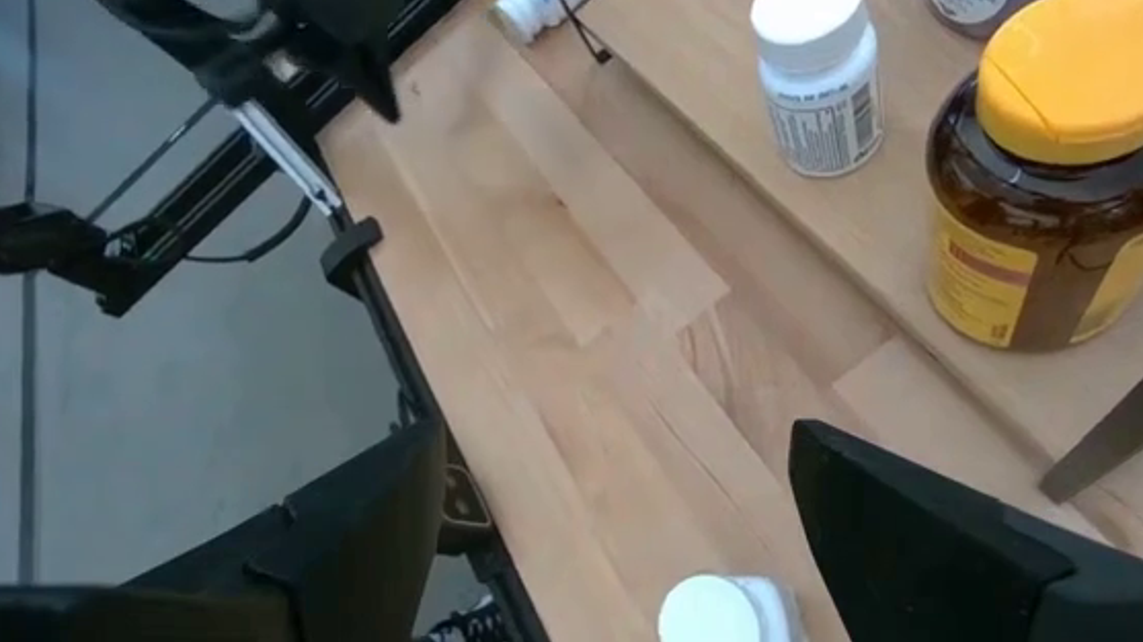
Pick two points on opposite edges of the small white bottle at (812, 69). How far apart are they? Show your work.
True size ≈ 4.9 cm
Endpoints: (760, 77), (878, 59)
Size in pixels = √((878 − 760)² + (77 − 59)²) = 119 px
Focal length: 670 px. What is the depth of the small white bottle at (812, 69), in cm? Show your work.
Distance = focal length × true size ÷ size in pixels = 670 × 4.9 ÷ 119 = 27.6 cm
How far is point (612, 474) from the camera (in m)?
0.377
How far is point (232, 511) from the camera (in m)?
1.731
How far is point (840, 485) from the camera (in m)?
0.091
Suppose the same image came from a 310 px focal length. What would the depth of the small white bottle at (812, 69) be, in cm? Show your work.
Distance = focal length × true size ÷ size in pixels = 310 × 4.9 ÷ 119 = 12.8 cm
